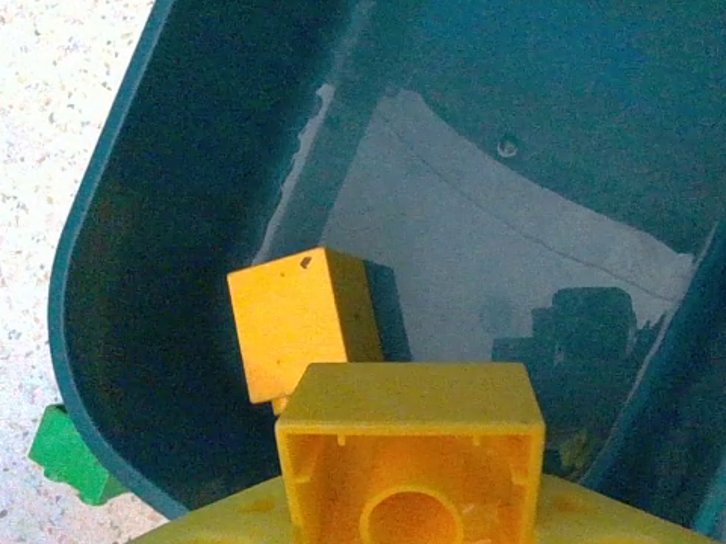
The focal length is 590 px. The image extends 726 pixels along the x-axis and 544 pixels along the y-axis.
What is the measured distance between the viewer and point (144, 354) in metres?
0.17

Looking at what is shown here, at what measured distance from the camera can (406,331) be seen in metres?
0.19

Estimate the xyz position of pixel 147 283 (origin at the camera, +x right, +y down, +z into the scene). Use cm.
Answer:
(-6.2, 0.3, 17.5)

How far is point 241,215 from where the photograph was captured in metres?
0.20

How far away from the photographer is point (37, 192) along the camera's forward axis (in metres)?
0.25

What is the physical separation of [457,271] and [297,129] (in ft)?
0.24

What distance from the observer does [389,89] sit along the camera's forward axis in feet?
0.64

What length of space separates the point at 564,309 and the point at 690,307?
0.112ft

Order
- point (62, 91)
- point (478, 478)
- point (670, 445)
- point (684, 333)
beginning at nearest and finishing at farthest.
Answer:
point (478, 478) → point (670, 445) → point (684, 333) → point (62, 91)

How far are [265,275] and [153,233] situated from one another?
1.35 inches

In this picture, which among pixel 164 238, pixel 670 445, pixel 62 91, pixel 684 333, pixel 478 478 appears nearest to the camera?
pixel 478 478

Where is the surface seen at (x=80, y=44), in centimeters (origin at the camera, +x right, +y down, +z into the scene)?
(-11.3, -9.1, 24.8)

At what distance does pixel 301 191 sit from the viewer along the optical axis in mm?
203

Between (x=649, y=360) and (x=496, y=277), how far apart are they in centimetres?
5.0

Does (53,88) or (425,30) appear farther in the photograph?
(53,88)

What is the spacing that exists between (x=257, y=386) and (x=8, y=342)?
5.44 inches

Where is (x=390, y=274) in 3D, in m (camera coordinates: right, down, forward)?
(0.009, 0.001, 0.191)

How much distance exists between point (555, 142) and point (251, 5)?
0.10m

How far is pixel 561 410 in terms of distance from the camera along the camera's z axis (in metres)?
0.17

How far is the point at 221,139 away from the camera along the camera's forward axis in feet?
0.60

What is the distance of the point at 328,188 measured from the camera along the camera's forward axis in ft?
0.66

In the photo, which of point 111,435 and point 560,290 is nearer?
point 111,435

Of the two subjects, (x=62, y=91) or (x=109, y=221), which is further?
(x=62, y=91)
